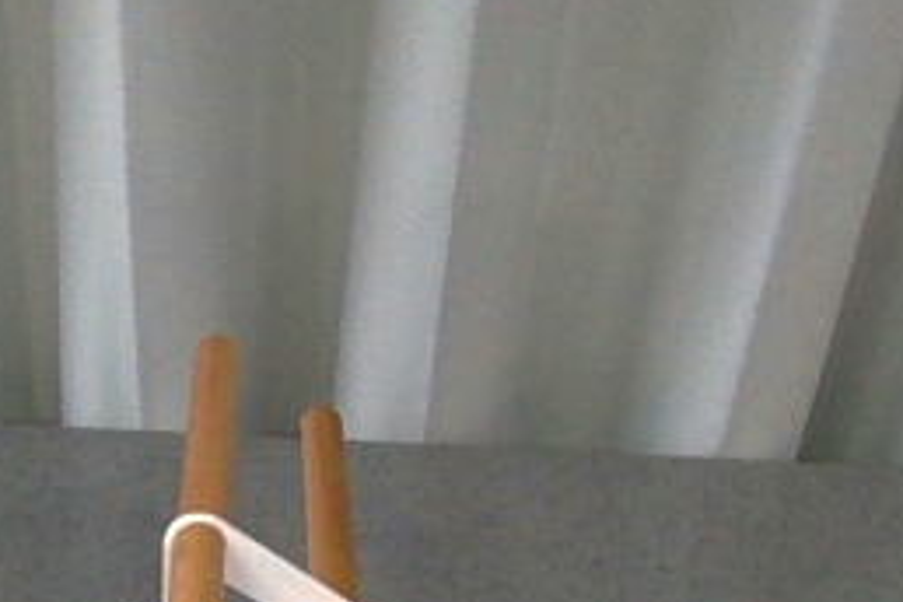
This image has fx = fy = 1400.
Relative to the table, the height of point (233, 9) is 8.5 in.
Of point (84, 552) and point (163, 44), point (163, 44) is higher.
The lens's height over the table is 13.7 in.
